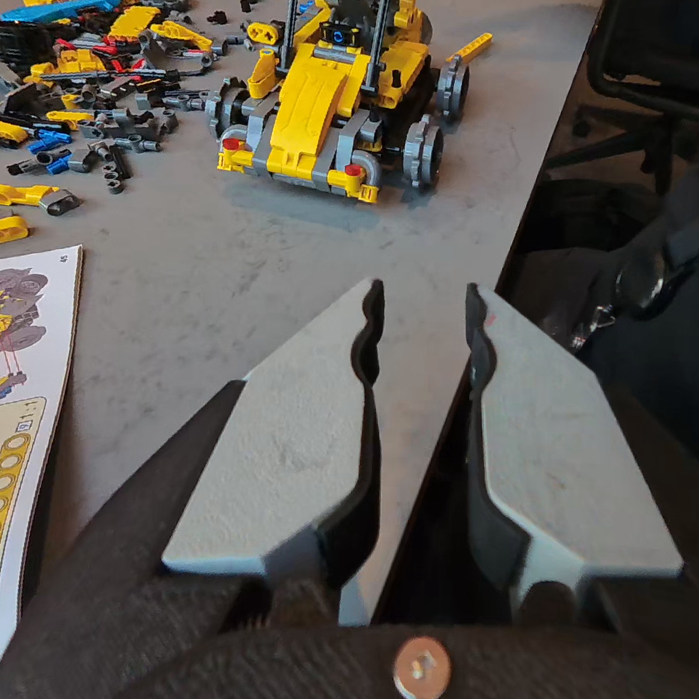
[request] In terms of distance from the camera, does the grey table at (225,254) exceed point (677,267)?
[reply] Yes
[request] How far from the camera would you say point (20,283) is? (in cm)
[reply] 24.1 centimetres
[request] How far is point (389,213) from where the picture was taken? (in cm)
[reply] 26.2 centimetres
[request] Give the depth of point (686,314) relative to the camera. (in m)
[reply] 0.182 metres
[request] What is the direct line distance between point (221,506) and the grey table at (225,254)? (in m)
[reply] 0.191 metres
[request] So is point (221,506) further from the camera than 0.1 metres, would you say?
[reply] No
